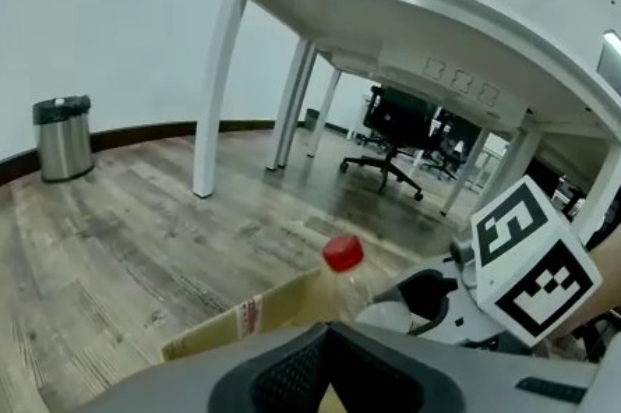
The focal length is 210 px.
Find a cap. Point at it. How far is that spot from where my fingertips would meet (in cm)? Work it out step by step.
Where the fingertips would meet: at (337, 319), depth: about 11.0 cm
Cap: at (342, 253), depth: about 15.6 cm
Forward = object depth - fingertip depth = 15.6 - 11.0 = 4.6 cm
Right of the fingertips: about 0.7 cm
Down from the fingertips: about -3.0 cm
Distance = sqrt(forward^2 + right^2 + down^2) = sqrt(4.6^2 + 0.7^2 + (-3.0)^2) = 5.5 cm
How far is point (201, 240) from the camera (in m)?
0.538
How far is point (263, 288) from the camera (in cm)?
48.2
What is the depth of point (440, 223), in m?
1.279
